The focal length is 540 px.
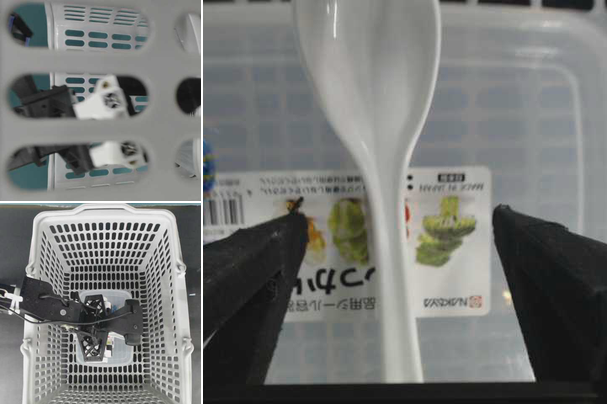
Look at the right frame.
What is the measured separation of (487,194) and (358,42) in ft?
0.210

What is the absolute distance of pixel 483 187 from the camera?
0.585 ft

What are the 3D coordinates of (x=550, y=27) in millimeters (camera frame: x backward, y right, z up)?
(-172, 47, 56)

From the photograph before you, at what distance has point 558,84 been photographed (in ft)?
0.573

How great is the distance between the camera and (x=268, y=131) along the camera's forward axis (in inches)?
6.76

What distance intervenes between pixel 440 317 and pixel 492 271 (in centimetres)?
2.4

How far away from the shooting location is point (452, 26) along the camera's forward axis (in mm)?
170

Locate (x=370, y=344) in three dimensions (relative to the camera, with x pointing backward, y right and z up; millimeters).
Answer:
(-188, -12, -50)

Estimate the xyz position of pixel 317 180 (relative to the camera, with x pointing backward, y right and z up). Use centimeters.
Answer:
(-17.5, -2.9, 0.7)

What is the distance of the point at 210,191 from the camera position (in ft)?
0.534

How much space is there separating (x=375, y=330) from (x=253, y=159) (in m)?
0.071

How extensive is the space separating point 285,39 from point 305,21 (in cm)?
1.9

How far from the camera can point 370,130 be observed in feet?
0.533

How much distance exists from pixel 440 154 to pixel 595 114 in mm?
53

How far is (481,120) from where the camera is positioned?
0.577 feet

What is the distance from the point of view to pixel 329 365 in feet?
0.621

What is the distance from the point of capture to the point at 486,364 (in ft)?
0.628

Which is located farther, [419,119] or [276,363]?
[276,363]

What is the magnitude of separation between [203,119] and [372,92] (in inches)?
2.17
